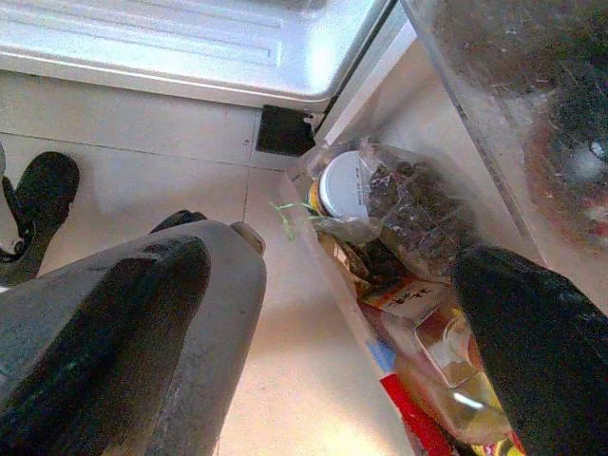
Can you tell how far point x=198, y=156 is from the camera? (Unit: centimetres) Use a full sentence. The range from the camera to point x=198, y=156 is 57.9 cm.
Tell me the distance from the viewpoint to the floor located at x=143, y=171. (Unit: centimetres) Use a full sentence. The floor located at x=143, y=171 lies at roughly 57.0 cm from the camera.
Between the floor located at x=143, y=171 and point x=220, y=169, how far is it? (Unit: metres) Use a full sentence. As the crow flies, point x=220, y=169 to the floor located at x=143, y=171 is 0.113 m.
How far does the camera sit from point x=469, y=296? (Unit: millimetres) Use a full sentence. Relative to the camera, point x=469, y=296 sits at a depth of 95 mm.
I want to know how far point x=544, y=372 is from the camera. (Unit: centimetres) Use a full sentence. From where the picture was taken, point x=544, y=372 is about 7.0 cm away.
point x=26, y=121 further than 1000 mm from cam Nope
